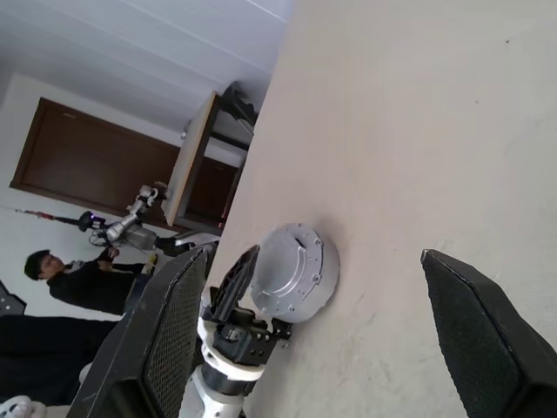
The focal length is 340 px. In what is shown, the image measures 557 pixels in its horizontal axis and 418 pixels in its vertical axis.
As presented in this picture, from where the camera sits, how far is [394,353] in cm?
22.3

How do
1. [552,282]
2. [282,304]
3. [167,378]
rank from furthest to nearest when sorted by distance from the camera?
[282,304]
[552,282]
[167,378]

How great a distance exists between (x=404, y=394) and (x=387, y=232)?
10.7 centimetres

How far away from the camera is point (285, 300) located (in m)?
0.29

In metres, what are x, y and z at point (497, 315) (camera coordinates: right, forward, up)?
(0.046, 0.070, -0.022)

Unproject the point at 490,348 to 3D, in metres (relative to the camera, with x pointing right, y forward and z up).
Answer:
(0.044, 0.069, -0.028)

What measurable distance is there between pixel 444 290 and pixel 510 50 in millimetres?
198

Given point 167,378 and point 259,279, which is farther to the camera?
point 259,279

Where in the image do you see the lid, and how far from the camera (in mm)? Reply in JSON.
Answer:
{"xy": [292, 271], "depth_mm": 295}

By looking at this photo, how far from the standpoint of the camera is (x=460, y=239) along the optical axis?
0.656 feet

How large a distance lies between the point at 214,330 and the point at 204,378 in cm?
4.6

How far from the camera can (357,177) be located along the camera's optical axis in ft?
1.03

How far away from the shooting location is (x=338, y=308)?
280mm

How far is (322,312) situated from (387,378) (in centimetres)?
8.4

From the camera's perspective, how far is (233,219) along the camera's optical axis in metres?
0.64

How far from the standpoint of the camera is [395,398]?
0.699ft

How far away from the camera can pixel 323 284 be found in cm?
28.5

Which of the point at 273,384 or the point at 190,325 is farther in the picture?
the point at 273,384
